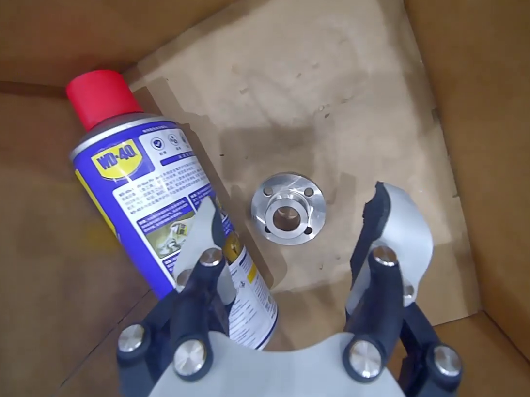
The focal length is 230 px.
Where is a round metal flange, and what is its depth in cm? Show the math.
Location: (288, 215)
Endpoints: (251, 209), (325, 209)
Size in the image = 325 − 251 = 74 px
Real size ≈ 5.6 cm
Depth = focal length × real size ÷ size in the image = 230 × 5.6 ÷ 74 = 17.4 cm
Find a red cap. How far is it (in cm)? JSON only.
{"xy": [103, 97], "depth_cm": 12.0}
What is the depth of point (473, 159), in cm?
13.1
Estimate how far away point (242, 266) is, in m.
0.150
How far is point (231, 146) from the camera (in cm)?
16.7
